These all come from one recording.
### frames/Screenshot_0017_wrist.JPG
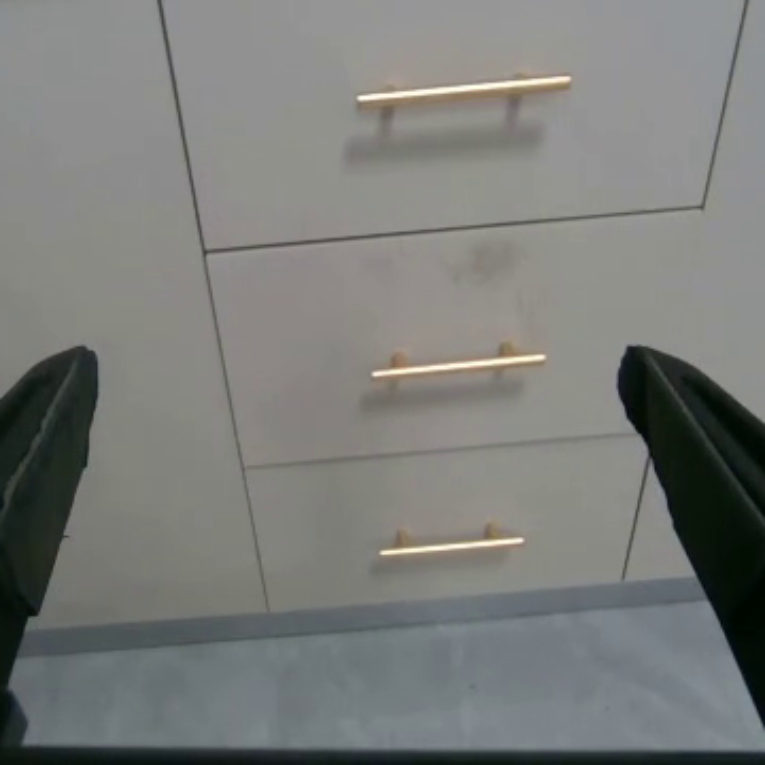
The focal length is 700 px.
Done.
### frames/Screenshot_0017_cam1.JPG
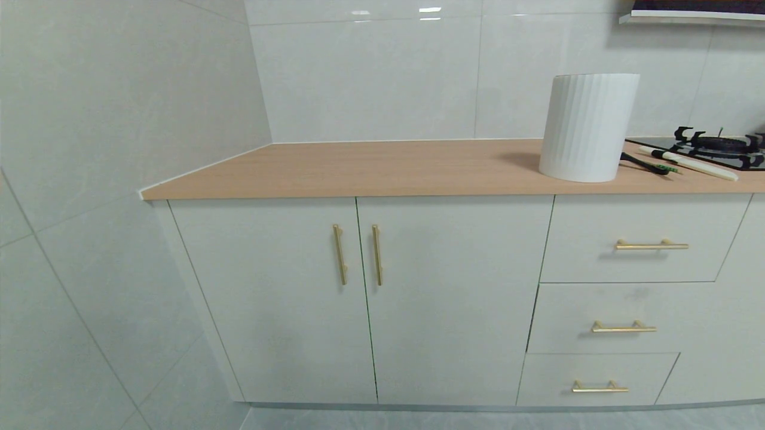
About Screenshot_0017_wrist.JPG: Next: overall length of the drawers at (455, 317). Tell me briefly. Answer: The overall length of the drawers at (455, 317) works out to 41.6 cm.
